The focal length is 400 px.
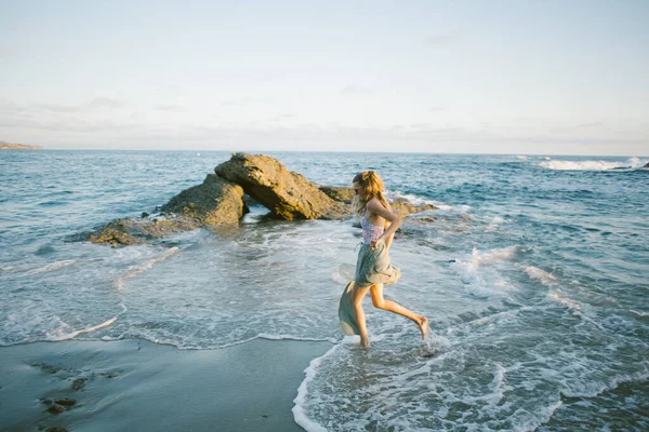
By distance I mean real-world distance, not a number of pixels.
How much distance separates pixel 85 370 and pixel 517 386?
4.52 meters

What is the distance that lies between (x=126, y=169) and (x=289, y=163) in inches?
948

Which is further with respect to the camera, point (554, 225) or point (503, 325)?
point (554, 225)

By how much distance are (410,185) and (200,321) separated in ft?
79.7

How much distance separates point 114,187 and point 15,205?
320 inches

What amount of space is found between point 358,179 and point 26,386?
13.0ft

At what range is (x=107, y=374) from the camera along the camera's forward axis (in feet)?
13.6

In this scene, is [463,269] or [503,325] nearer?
[503,325]

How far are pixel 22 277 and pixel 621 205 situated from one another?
836 inches

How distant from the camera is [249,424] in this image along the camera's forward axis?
134 inches

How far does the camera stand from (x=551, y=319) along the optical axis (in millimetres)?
5758

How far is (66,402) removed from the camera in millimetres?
3604

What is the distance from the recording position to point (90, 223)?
12.9 metres

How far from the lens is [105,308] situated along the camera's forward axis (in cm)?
593

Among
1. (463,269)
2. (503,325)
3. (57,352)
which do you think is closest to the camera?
(57,352)

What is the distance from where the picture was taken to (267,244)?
10320 mm

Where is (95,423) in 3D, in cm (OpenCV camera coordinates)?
(-191, 174, 332)

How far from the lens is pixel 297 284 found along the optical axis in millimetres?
7270

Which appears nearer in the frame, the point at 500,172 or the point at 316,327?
the point at 316,327

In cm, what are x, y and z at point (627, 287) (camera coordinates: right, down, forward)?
(532, 126, 696)

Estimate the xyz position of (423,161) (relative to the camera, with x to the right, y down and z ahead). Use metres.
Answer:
(19.38, -10.70, 77.69)

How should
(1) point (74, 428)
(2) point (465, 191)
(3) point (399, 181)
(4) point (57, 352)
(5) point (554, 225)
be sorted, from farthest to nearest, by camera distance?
1. (3) point (399, 181)
2. (2) point (465, 191)
3. (5) point (554, 225)
4. (4) point (57, 352)
5. (1) point (74, 428)

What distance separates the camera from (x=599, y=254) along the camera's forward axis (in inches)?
366
